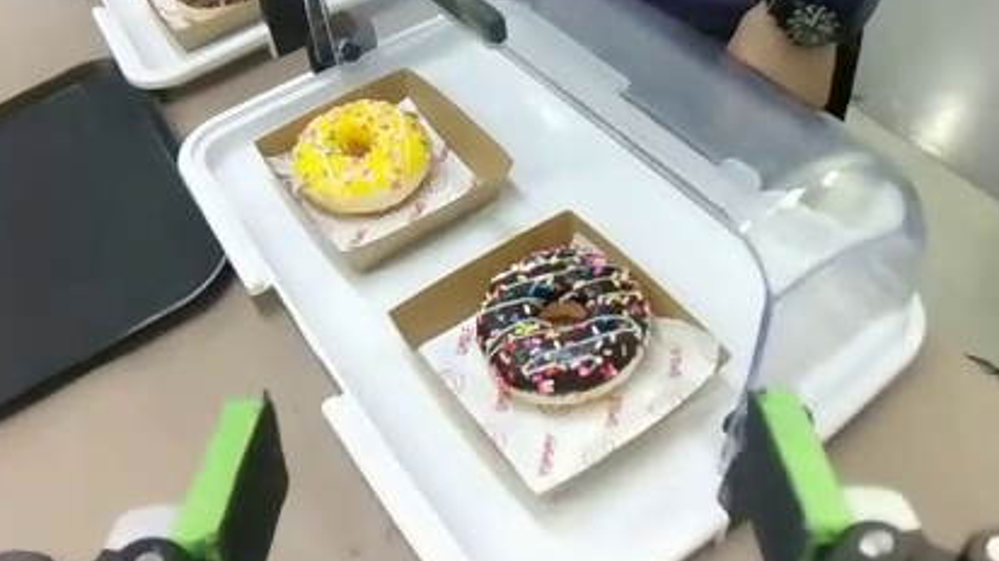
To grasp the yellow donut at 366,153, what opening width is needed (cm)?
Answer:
approx. 9.1 cm
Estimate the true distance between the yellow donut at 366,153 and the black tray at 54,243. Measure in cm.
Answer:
approx. 25.1 cm
